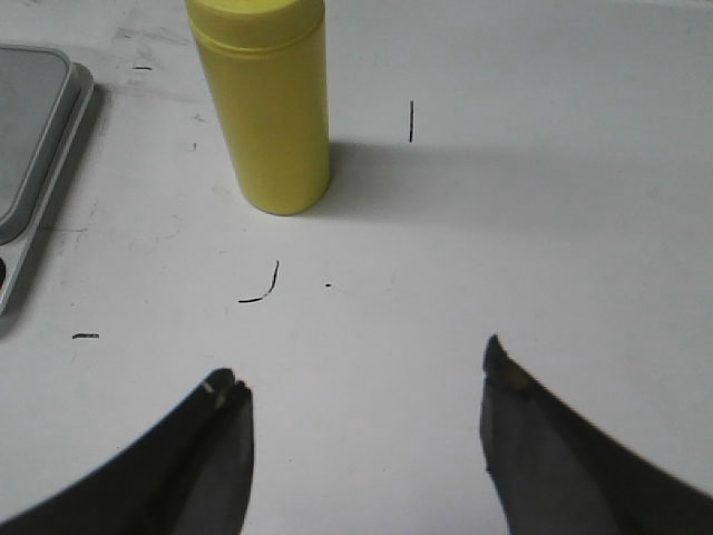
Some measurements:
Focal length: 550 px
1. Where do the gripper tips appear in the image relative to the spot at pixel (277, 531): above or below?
above
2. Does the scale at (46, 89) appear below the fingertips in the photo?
no
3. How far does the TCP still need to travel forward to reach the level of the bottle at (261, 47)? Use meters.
roughly 0.158 meters
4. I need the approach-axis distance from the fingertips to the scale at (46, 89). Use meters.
roughly 0.279 meters
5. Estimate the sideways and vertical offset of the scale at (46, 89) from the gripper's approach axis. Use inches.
left 8.1 inches; up 1.8 inches
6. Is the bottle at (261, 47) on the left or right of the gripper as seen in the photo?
left
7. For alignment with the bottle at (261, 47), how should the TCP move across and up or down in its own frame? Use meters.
left 0.044 meters; up 0.071 meters
